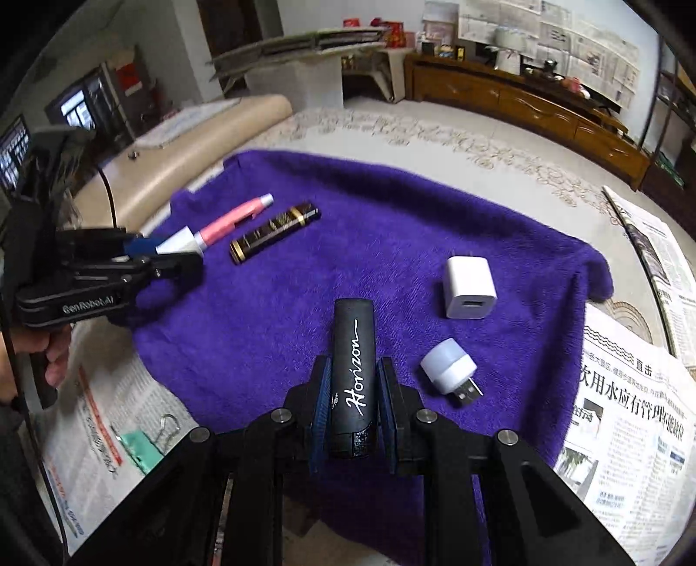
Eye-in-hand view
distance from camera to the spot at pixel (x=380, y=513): 3.9in
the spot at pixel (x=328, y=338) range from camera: 6.1in
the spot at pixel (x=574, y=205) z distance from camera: 8.5in
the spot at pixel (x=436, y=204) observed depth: 7.3in
